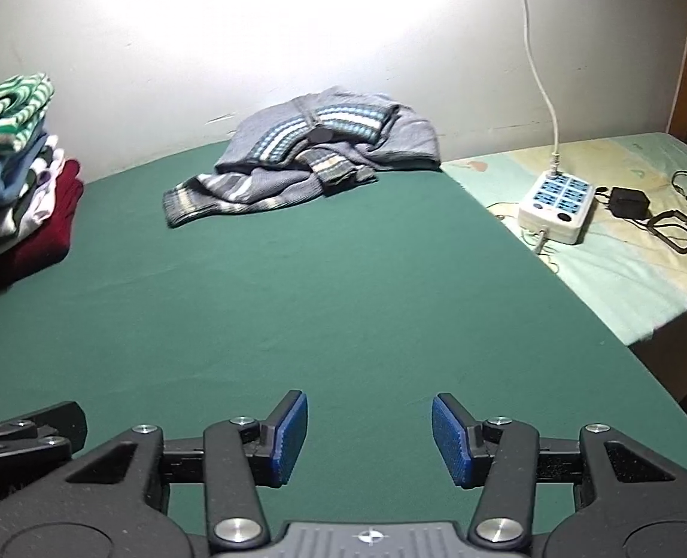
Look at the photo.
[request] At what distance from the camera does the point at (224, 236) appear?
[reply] Approx. 441 millimetres
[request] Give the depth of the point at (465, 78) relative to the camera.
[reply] Approx. 716 millimetres
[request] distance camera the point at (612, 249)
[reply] Approx. 576 millimetres
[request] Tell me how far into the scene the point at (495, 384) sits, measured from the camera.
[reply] Approx. 283 millimetres
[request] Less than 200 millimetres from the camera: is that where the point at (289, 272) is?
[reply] Nope
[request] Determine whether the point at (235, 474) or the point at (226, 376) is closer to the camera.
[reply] The point at (235, 474)
